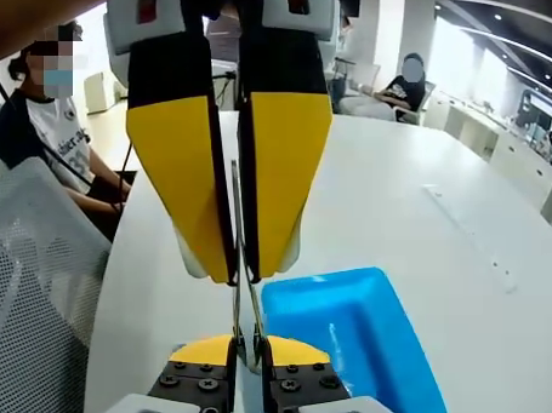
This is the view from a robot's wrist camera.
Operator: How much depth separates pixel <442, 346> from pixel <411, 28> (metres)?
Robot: 2.679 m.
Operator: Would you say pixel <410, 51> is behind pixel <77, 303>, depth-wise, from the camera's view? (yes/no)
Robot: Yes.
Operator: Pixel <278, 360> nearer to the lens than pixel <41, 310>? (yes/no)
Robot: Yes.
